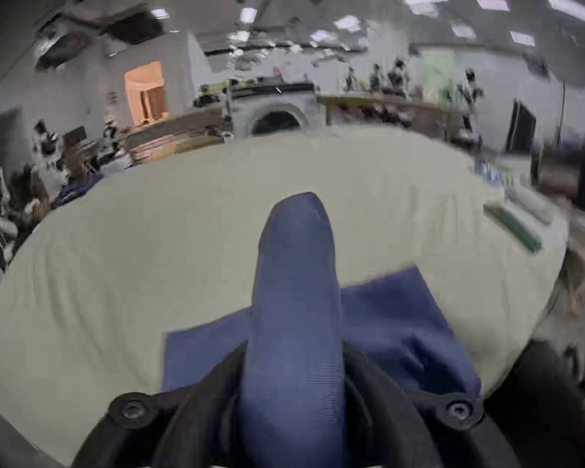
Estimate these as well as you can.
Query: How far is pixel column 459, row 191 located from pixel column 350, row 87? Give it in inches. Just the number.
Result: 266.4
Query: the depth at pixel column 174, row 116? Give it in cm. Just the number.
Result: 110.6
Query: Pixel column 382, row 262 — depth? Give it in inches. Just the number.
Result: 9.8
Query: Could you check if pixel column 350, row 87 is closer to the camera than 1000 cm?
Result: yes
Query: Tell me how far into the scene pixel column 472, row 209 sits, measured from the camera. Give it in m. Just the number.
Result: 0.336
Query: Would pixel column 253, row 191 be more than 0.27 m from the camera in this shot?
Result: yes
